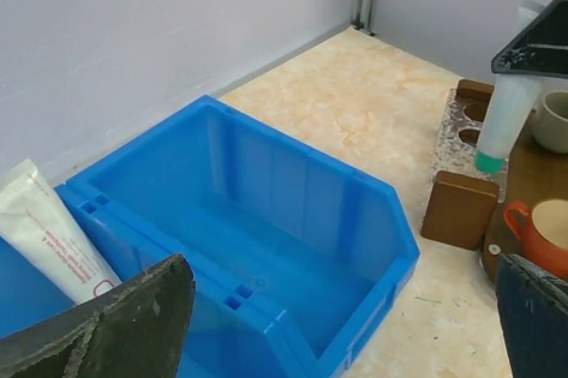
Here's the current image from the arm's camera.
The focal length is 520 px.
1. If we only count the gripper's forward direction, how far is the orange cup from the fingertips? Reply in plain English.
The orange cup is 182 millimeters ahead.
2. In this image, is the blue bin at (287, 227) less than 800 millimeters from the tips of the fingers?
yep
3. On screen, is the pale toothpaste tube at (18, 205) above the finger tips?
Yep.
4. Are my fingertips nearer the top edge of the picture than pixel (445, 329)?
Yep.
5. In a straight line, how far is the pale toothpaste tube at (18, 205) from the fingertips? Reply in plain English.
My estimate: 297 millimeters.
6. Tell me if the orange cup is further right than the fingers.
yep
